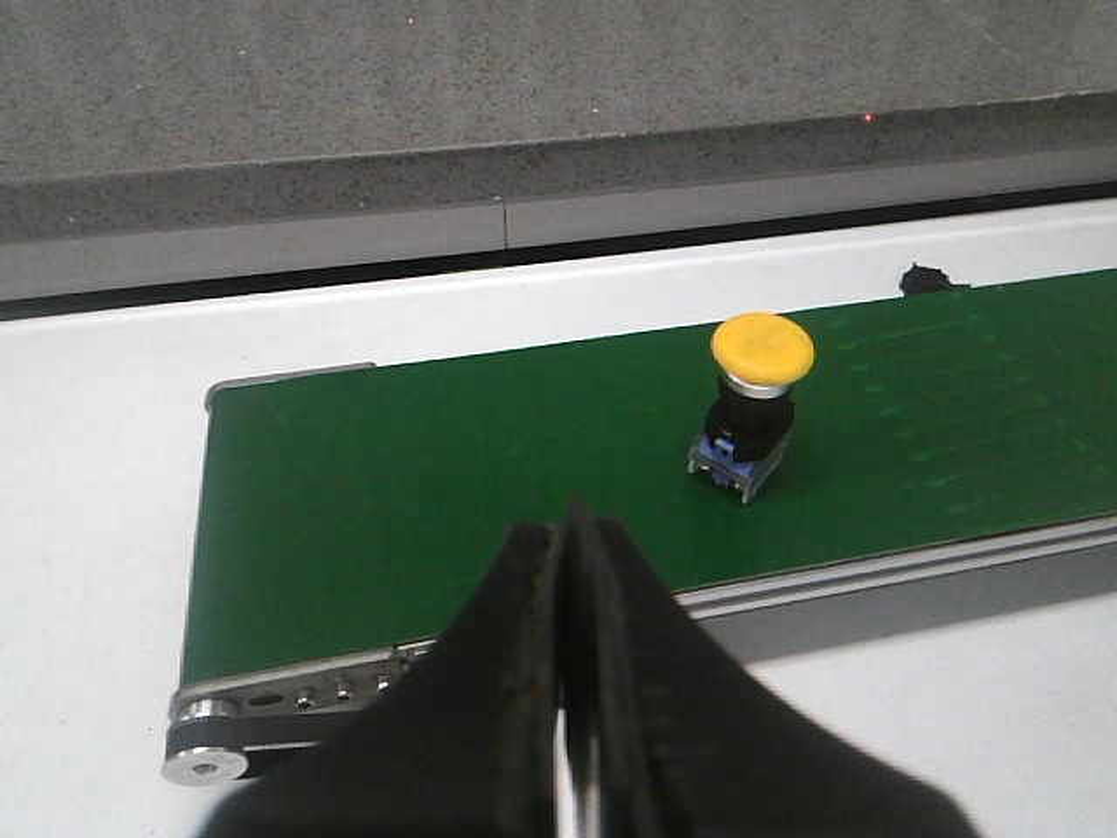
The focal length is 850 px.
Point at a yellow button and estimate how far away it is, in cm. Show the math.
Position in the image: (765, 350)
Edge pixels: (712, 349), (814, 349)
Size in the image = 814 - 712 = 102 px
Actual size ~ 3.6 cm
Distance = focal length * actual size / size in the image = 850 * 3.6 / 102 = 30.0 cm
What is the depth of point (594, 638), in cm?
9.0
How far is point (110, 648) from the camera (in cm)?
38.5
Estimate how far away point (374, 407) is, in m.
0.40
